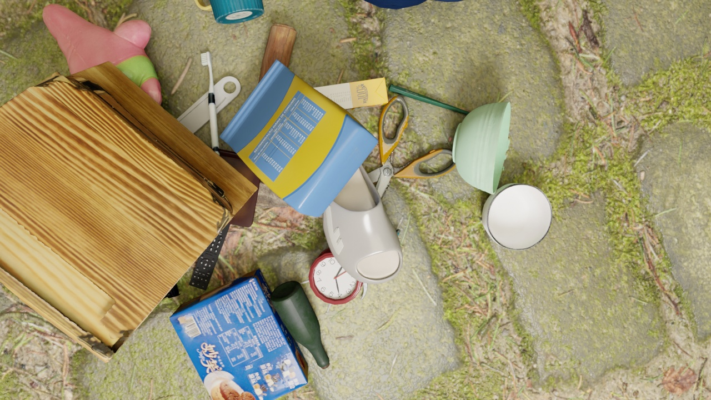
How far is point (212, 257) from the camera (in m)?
0.86
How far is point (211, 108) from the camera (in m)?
0.81
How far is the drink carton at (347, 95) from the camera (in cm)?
83.6
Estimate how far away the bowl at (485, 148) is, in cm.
83.6
